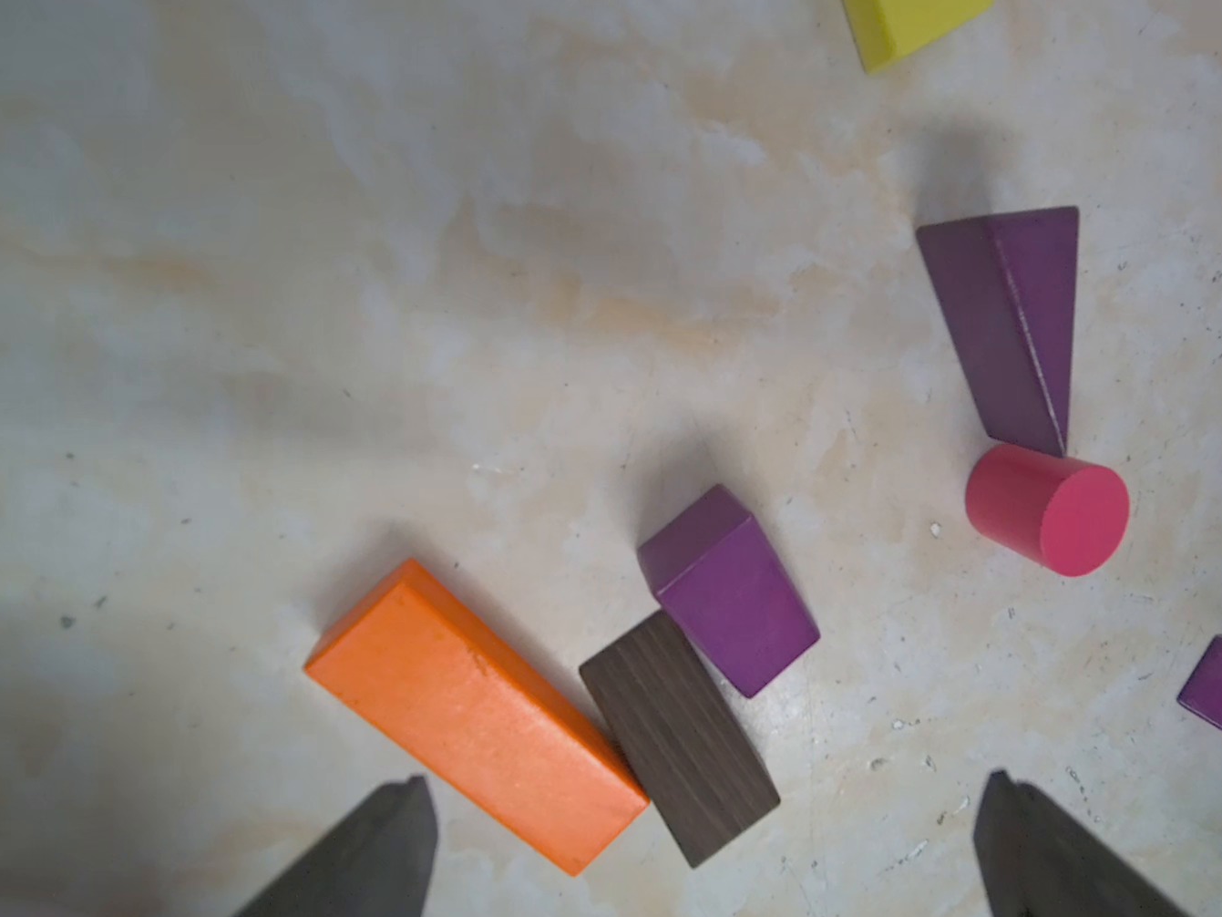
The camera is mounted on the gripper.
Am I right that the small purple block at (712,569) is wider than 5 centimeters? no
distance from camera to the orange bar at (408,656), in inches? 5.6
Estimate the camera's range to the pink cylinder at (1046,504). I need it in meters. 0.162
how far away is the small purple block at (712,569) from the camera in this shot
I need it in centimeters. 14.7
